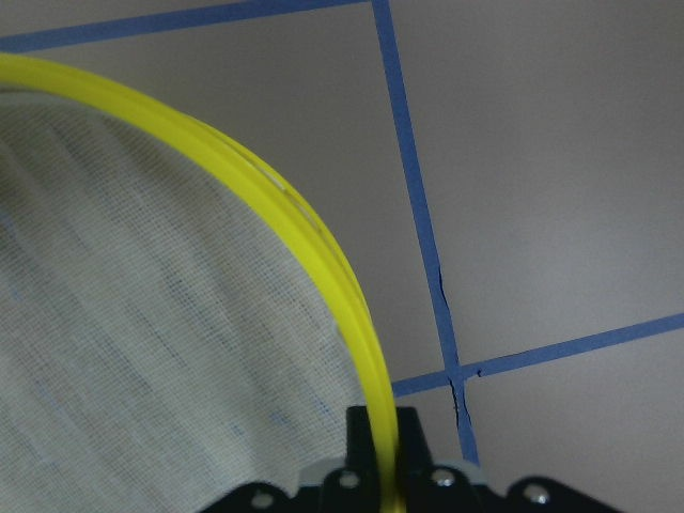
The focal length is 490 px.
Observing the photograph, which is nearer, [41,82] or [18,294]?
[41,82]

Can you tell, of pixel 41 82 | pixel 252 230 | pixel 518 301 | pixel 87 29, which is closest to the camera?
pixel 41 82

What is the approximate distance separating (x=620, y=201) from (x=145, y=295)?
29.1cm

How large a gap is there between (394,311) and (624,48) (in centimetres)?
22.2

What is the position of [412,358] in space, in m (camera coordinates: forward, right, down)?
(0.307, 0.039, 0.065)

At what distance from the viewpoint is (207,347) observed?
16.9 centimetres

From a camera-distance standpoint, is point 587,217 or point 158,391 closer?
point 158,391

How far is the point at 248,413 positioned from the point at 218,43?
21.0cm

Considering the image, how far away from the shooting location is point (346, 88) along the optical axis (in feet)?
0.96

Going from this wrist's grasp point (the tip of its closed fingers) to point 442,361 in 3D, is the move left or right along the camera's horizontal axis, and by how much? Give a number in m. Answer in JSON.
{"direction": "right", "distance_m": 0.048}

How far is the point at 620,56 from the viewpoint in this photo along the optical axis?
312 mm

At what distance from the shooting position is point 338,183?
11.61 inches

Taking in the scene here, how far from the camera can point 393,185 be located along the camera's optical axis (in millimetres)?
299

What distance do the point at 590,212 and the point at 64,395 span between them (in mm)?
301

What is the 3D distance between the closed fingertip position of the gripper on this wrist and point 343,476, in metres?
0.05

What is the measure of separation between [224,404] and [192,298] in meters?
0.04

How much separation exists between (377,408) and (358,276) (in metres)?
0.17

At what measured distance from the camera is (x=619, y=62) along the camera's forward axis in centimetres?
31.3

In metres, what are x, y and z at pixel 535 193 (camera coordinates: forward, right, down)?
(0.311, 0.118, -0.037)

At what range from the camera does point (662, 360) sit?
329 millimetres

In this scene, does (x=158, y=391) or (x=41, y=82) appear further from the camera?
(x=158, y=391)

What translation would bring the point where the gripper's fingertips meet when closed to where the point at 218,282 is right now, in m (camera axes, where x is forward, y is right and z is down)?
(0.002, -0.053, -0.050)

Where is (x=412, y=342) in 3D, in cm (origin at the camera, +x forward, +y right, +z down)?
(30.6, 3.9, 5.5)

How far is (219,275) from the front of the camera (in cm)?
16.0

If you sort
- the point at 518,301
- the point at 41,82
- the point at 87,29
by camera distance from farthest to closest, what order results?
the point at 518,301, the point at 87,29, the point at 41,82

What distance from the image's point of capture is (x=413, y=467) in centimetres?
12.2

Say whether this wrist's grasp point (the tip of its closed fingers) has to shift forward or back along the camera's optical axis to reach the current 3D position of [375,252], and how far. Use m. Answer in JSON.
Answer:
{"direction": "forward", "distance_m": 0.140}
